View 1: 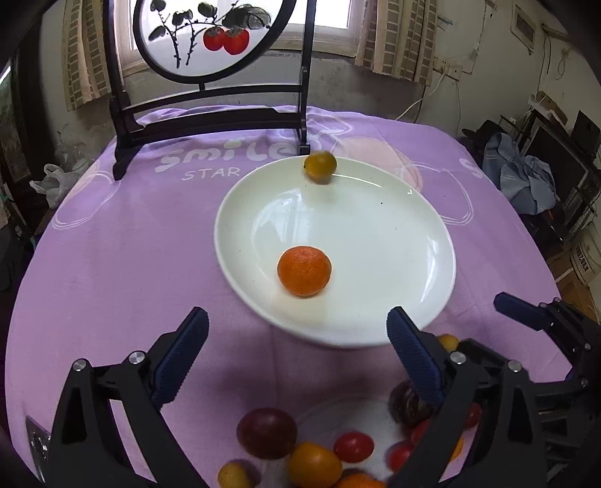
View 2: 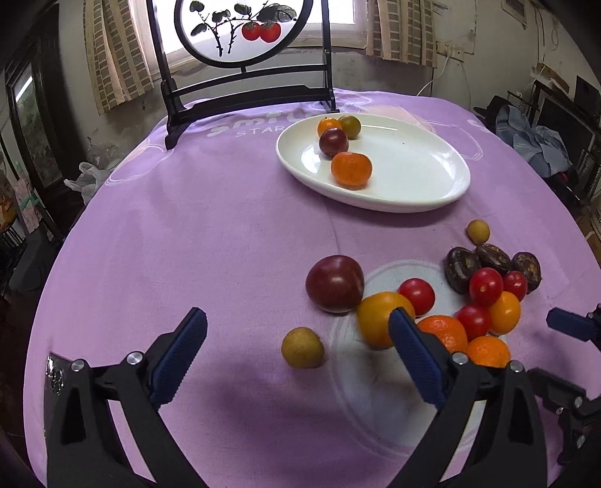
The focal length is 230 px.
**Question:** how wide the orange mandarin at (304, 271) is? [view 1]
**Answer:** I'd say 4.5 centimetres.

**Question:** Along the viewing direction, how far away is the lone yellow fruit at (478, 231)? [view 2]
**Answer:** About 18.4 centimetres from the camera.

